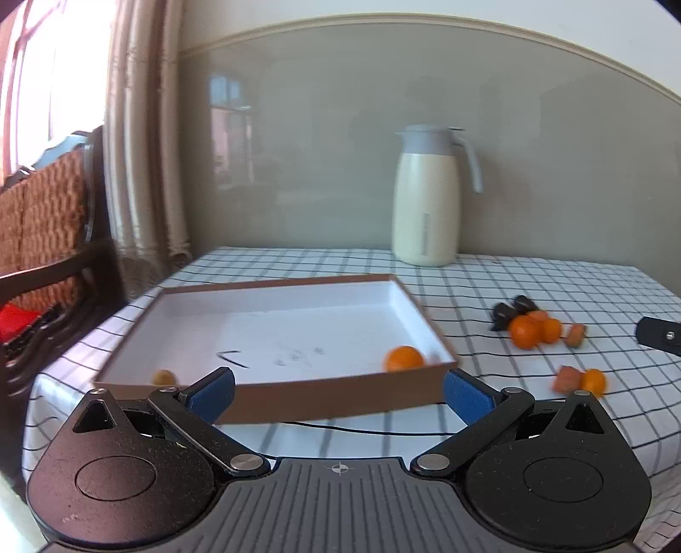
Could you estimate how far the surface at (x=549, y=169) is from the camera? Answer: about 582 mm
distance the surface at (x=133, y=201) and the surface at (x=497, y=138) Answer: about 834 mm
Camera-to-surface at (x=497, y=138) range? Answer: about 581 mm
